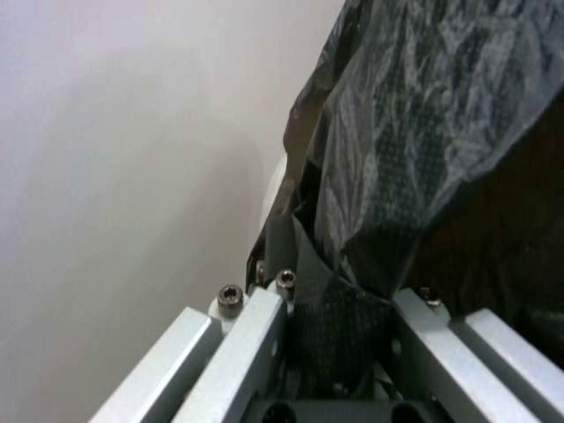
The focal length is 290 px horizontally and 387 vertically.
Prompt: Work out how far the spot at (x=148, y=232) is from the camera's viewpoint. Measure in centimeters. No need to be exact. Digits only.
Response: 27

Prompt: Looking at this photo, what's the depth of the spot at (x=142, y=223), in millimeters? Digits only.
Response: 259

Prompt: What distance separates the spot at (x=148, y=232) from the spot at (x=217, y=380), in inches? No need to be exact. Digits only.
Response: 9

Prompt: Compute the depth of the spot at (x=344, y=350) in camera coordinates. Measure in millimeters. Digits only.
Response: 83

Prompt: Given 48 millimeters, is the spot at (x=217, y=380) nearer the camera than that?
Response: no

